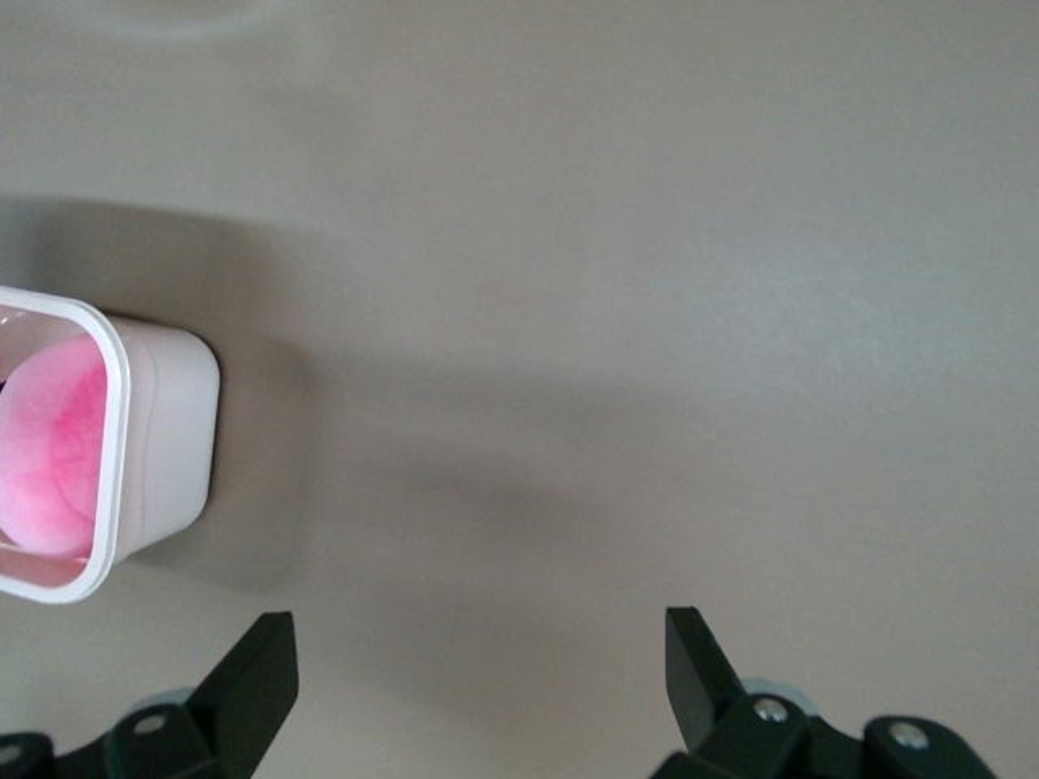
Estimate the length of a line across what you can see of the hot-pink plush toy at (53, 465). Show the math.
Real size ≈ 17.3 cm
Edges: (53, 344), (53, 554)
Size in pixels = 554 − 344 = 210 px
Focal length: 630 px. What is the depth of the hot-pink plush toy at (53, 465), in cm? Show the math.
Distance = focal length × real size ÷ size in pixels = 630 × 17.3 ÷ 210 = 51.9 cm
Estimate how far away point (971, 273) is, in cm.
44.0
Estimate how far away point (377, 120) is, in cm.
54.1
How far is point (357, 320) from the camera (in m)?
0.560
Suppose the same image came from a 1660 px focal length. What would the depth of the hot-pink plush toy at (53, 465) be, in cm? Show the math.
Distance = focal length × real size ÷ size in pixels = 1660 × 17.3 ÷ 210 = 136.8 cm
